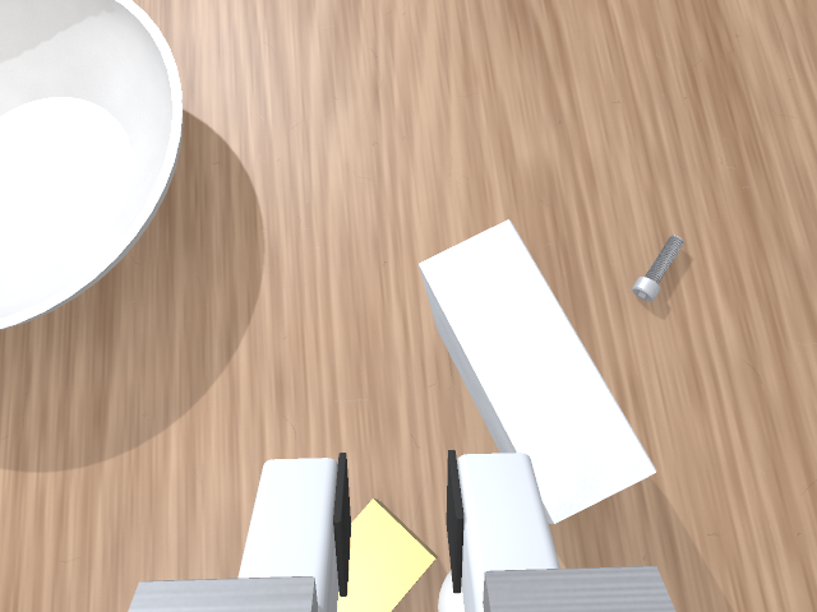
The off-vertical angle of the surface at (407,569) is 90°.
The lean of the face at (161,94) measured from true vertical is 41°.
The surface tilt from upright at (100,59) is 48°.
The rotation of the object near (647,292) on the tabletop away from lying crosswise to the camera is 55°.
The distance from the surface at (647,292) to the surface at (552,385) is 9.3 cm.
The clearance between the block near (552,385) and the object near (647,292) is 4.4 cm.
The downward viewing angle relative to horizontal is 72°.
